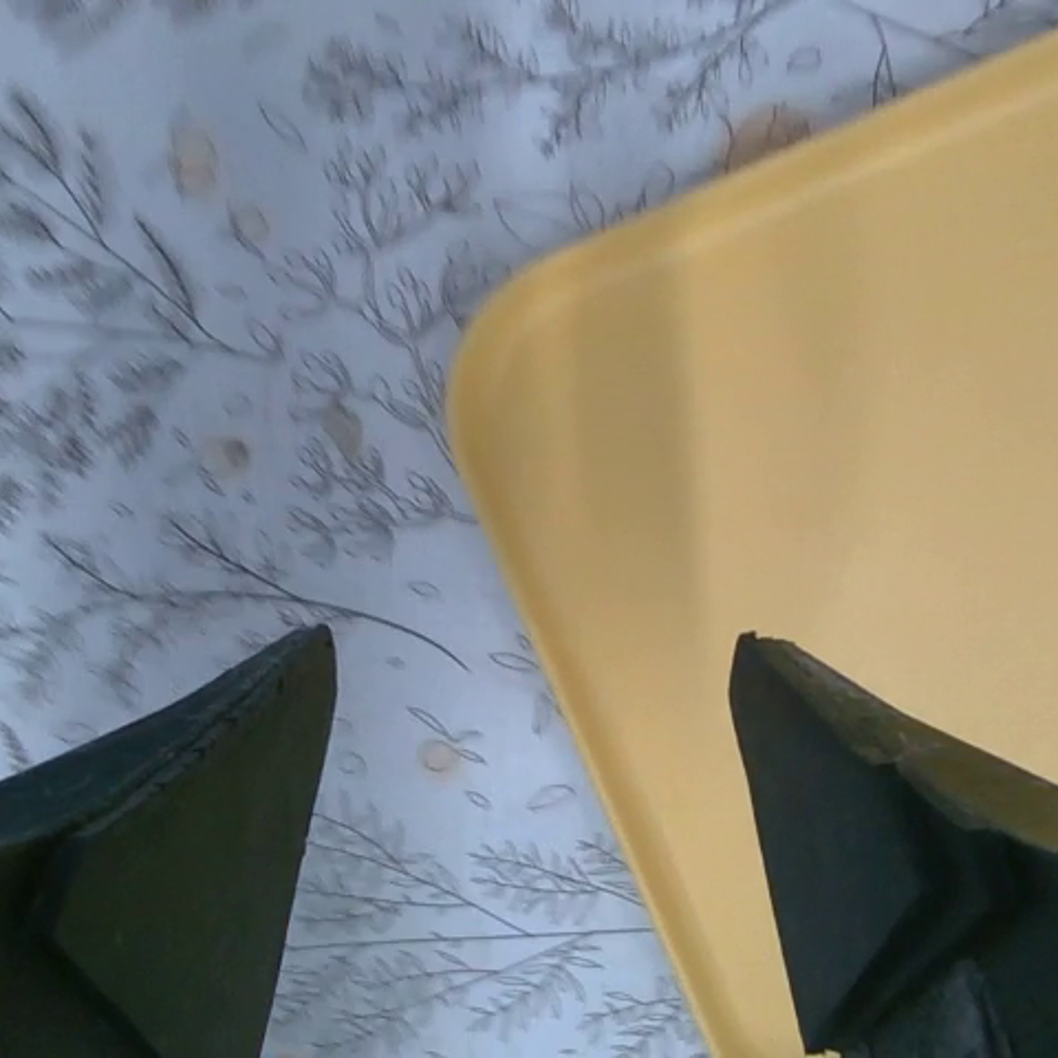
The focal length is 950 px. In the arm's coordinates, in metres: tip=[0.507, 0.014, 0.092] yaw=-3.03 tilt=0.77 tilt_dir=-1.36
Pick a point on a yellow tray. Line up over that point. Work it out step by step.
Yellow tray: at (984, 408)
Where the gripper would land: (563, 585)
Error right in the picture ≈ 0.093 m
Error up in the picture ≈ 0.042 m
Picture right, in the arm's axes = (cos(yaw), sin(yaw)) = (cos(-3.03), sin(-3.03)) = (-0.994, -0.111)
Picture up, in the arm's axes = (-sin(yaw), cos(yaw)) = (0.111, -0.994)
Move = error right × picture right + error up × picture up = 0.093 × (-0.994, -0.111) + 0.042 × (0.111, -0.994) = (-0.088, -0.052) m
New position = tip + move = (0.507, 0.014) + (-0.088, -0.052) = (0.419, -0.038) m
Distance to move = √((-0.088)² + (-0.052)²) = 0.102 m
Already lined up (within 0.02 m)? 0.102 ≥ 0.02, so no
